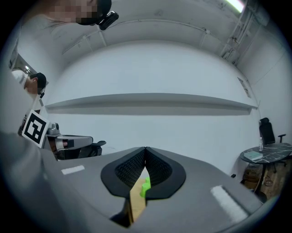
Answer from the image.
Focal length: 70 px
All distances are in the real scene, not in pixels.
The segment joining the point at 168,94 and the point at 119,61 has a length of eighty-three centimetres.
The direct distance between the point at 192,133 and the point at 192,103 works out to thirty-four centimetres.
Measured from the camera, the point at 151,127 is sixty-four centimetres away.
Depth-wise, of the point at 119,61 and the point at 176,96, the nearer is the point at 176,96.
